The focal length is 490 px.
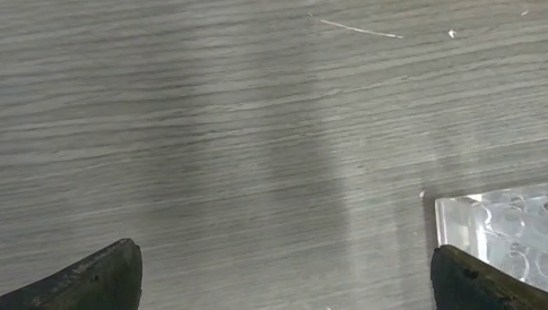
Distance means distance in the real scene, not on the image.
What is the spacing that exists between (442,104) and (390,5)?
5.0cm

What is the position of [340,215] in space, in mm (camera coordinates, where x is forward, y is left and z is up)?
(219, -30, -28)

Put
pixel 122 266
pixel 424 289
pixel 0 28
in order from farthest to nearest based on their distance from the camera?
pixel 424 289 → pixel 0 28 → pixel 122 266

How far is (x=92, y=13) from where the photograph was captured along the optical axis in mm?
206

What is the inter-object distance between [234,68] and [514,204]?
0.473ft

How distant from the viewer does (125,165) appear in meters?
0.209

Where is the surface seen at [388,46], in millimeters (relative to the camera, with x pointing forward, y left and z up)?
(218, -50, 47)

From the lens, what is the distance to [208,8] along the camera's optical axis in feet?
0.689

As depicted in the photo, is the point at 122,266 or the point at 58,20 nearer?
the point at 122,266

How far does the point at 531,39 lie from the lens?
22.4 centimetres

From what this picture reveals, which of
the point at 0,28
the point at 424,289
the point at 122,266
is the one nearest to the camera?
the point at 122,266

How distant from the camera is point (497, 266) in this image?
223mm

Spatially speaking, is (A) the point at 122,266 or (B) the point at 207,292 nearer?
(A) the point at 122,266

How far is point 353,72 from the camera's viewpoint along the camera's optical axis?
0.711 ft

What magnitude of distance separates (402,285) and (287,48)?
12.0cm

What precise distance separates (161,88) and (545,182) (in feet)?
0.599

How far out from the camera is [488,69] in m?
0.223

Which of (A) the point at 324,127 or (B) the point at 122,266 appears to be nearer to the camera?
(B) the point at 122,266

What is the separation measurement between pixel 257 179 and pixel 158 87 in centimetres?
5.6

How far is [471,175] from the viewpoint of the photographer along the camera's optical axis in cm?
22.4

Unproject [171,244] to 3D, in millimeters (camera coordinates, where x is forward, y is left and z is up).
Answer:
(212, 45, -39)

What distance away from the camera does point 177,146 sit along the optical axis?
211 millimetres
